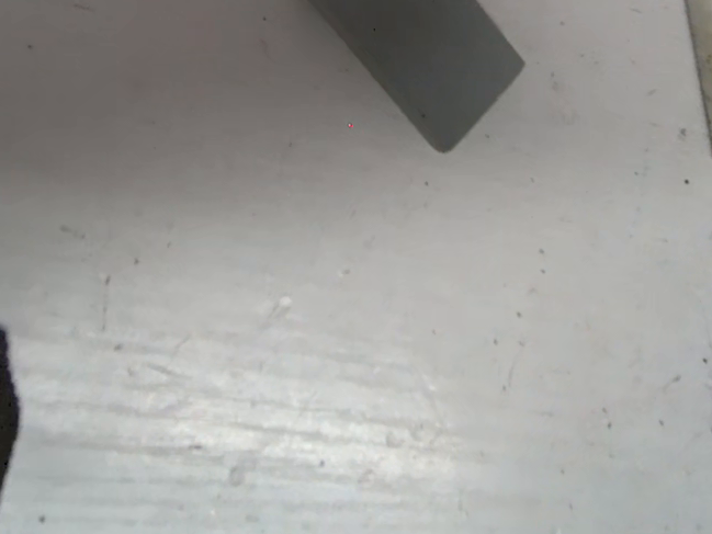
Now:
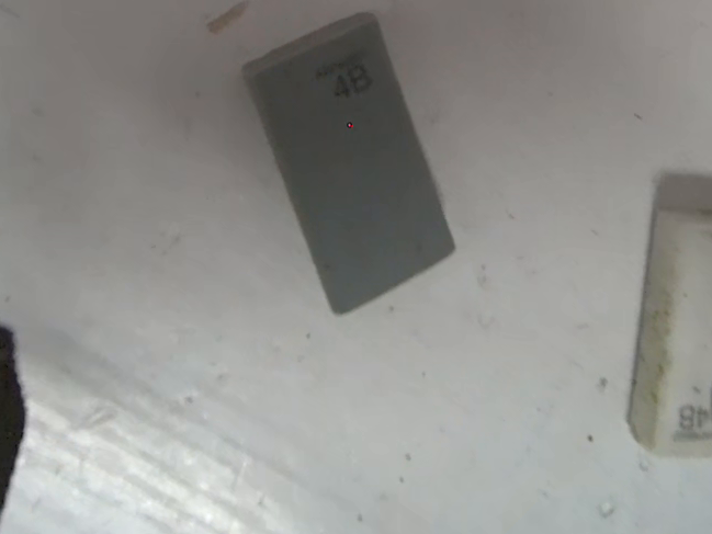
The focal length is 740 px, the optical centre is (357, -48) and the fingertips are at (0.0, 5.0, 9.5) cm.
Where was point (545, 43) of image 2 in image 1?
out of view
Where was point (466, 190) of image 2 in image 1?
[517, 13]
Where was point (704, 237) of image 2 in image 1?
out of view
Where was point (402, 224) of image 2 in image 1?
[474, 60]
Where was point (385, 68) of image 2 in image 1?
out of view
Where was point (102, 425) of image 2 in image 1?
[283, 319]
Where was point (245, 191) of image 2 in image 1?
[332, 83]
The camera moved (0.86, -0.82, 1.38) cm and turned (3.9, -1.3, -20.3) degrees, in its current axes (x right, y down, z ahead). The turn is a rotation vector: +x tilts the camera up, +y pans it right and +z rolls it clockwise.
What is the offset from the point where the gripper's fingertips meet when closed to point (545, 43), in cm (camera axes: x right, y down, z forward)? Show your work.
In image 1: out of view, so can't triangulate
Depth by eye ≈ 14.9 cm
Right of the camera = (x − centre x) × depth ÷ focal length = (545 − 357) × 14.9 ÷ 740 = 3.8 cm
Down from the camera = (y − centre y) × depth ÷ focal length = (43 − (-48)) × 14.9 ÷ 740 = 1.8 cm
Offset = (right, down, depth) − fingertips = (3.8, 1.8, 14.9) − (0.0, 5.0, 9.5) = (3.8, -3.2, 5.4) cm
Would closing now pinch that exact spot? no
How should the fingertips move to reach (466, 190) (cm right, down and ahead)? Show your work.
In image 1: (517, 13)
Lens distortion: small, but non-square pixels can throw off triangulation
Depth by eye ≈ 14.5 cm
Right of the camera ≈ 2.1 cm
Down from the camera ≈ 4.4 cm
Offset = (right, down, depth) − fingertips = (2.1, 4.4, 14.5) − (0.0, 5.0, 9.5) = (2.1, -0.6, 5.0) cm
Would closing now pinch that exact spot? no
